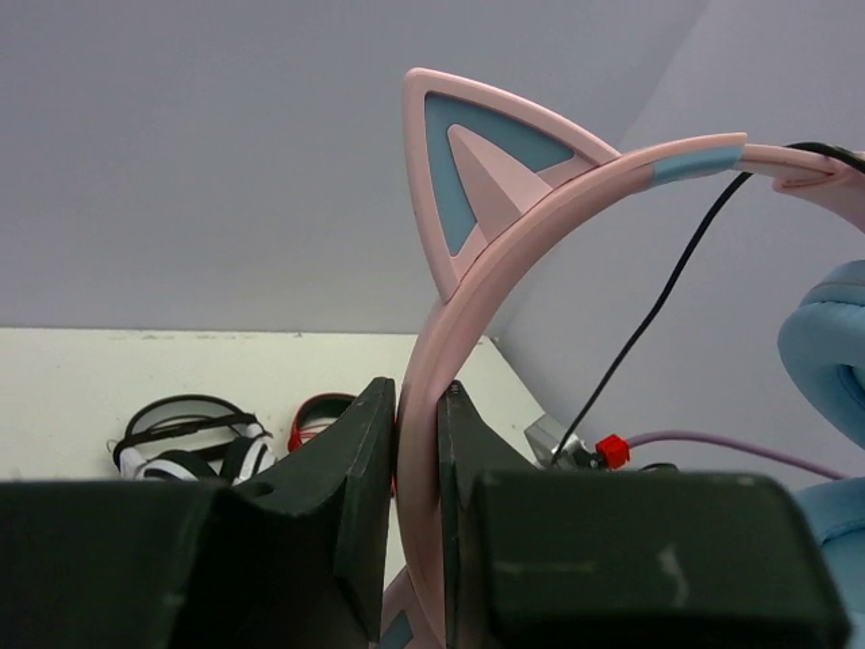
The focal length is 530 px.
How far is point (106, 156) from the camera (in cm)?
58.1
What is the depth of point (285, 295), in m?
0.83
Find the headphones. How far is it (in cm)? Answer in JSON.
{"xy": [181, 415], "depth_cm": 65.0}
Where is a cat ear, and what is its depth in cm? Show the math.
Pixel: (488, 152)
Edges: (405, 77), (522, 216)
Size in the image = sqrt((522 - 405)**2 + (216 - 77)**2) = 182 px
True size ~ 4.0 cm
Distance = focal length * true size / size in the image = 530 * 4.0 / 182 = 11.6 cm
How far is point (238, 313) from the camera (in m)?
0.82
